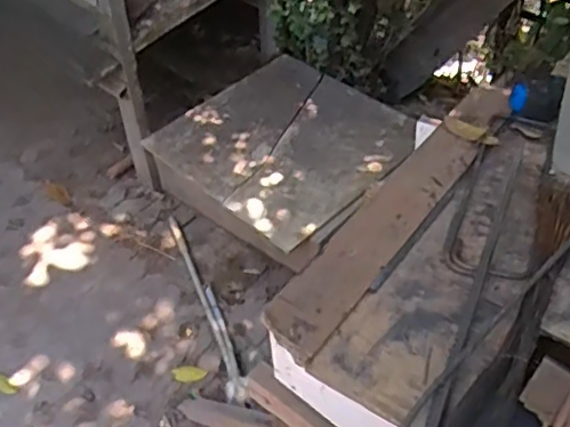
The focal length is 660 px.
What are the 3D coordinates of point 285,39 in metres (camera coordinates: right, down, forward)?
(0.000, -0.522, 1.988)

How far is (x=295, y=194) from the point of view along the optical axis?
1679 millimetres

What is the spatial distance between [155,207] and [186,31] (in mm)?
690

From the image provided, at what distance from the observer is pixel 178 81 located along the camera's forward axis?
2.333m

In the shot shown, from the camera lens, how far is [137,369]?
1594mm

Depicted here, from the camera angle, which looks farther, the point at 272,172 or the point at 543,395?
the point at 272,172

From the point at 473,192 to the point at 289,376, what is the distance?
357mm

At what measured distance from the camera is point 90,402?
5.042ft

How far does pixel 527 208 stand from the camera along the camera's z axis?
0.880 meters

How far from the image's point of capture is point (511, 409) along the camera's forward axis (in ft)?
2.116

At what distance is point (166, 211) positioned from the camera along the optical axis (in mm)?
1907

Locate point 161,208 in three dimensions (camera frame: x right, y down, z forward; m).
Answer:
(-0.358, -0.015, 1.916)

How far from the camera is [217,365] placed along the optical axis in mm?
1576

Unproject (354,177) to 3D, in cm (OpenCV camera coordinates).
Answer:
(17.9, -9.2, 169.2)

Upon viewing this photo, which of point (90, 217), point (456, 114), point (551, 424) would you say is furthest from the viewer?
point (90, 217)

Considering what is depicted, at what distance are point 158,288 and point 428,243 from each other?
1.056m

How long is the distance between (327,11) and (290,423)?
1269mm

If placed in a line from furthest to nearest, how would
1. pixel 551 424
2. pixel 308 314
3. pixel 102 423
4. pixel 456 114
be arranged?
pixel 102 423, pixel 456 114, pixel 308 314, pixel 551 424

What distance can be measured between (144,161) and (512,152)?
1.202m

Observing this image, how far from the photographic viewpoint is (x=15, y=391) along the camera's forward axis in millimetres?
1571

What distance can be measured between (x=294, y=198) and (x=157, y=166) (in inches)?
18.24

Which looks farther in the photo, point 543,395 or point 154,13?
point 154,13

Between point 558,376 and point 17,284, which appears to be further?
point 17,284
